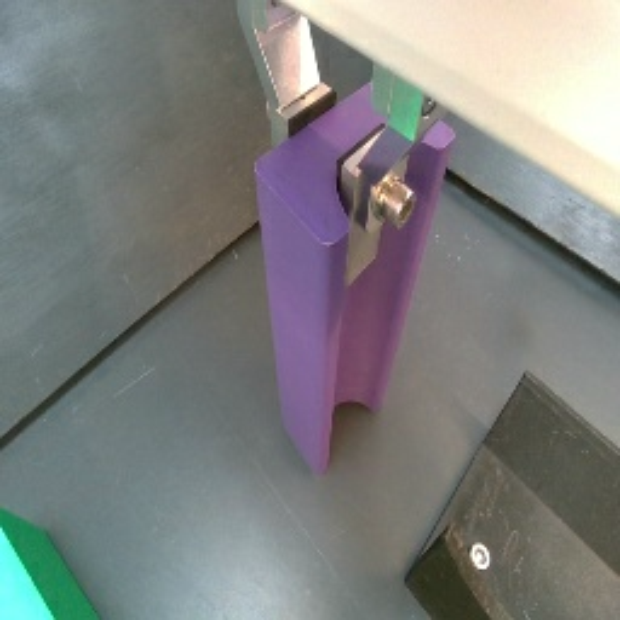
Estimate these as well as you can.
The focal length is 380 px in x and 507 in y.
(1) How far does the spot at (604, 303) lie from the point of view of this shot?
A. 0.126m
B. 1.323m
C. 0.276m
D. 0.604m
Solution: C
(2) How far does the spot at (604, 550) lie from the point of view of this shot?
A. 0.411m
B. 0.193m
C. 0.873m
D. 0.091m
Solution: B
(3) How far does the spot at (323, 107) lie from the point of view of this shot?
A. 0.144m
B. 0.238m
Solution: A
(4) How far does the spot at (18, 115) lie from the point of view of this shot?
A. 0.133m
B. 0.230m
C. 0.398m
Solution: B
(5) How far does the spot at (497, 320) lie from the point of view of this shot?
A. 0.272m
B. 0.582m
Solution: A
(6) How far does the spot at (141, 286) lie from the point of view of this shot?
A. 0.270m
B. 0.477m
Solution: A
